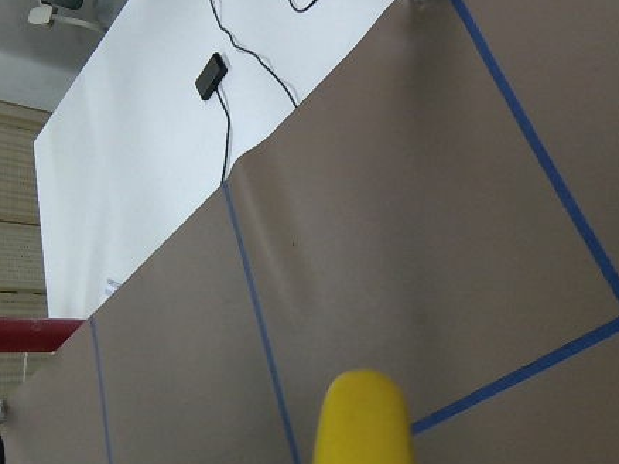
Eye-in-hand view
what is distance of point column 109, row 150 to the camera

54.8 in

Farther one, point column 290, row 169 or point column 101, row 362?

point column 101, row 362

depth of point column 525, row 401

20.8 in

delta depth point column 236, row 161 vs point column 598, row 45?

13.8 in

